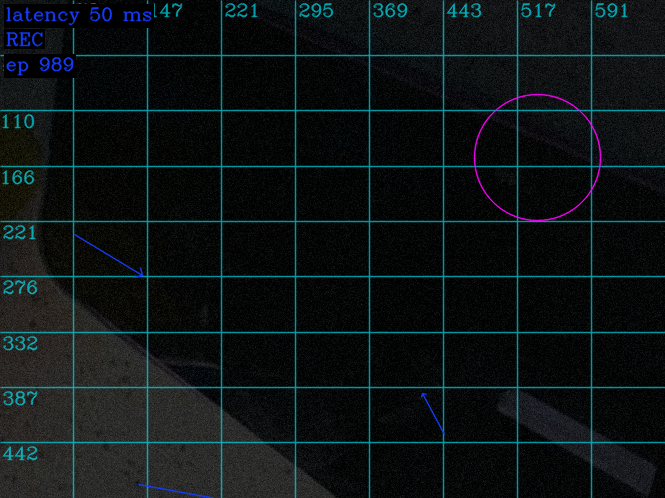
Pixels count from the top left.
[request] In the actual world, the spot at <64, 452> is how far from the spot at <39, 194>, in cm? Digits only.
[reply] 6.4
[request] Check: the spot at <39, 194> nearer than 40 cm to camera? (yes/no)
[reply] Yes
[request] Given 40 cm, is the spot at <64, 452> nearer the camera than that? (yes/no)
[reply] Yes
